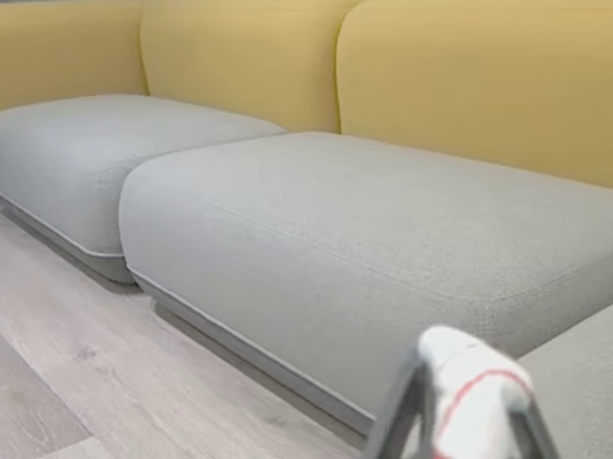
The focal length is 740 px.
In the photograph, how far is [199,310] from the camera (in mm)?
1540

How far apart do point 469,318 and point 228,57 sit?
69.99 inches

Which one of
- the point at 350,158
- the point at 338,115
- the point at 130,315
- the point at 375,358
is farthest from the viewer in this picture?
the point at 338,115

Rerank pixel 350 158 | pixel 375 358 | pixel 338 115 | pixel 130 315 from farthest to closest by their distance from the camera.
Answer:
pixel 338 115
pixel 130 315
pixel 350 158
pixel 375 358

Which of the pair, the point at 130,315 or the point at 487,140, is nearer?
the point at 487,140

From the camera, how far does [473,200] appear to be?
1188 mm

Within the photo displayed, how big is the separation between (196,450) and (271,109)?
128.2 cm

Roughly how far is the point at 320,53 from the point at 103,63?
3.844 ft

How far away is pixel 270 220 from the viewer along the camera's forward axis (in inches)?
50.75

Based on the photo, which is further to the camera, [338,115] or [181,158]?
[338,115]

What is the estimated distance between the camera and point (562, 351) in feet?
2.286

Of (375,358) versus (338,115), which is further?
(338,115)

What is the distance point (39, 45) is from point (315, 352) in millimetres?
2087

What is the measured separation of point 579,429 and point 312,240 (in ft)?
2.188

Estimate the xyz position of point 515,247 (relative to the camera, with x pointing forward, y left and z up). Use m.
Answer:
(0.994, -0.286, -0.023)

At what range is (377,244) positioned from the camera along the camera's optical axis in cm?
108.7

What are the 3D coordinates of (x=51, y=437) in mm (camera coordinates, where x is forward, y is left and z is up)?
(1376, 432, -362)

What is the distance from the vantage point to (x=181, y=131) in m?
2.013

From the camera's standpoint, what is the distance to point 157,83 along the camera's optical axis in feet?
9.893

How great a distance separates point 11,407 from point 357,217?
77.6 centimetres

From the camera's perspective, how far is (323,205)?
4.149 feet

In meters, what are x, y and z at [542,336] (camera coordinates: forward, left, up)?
(0.901, -0.297, -0.135)

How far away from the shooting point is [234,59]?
2.454 metres
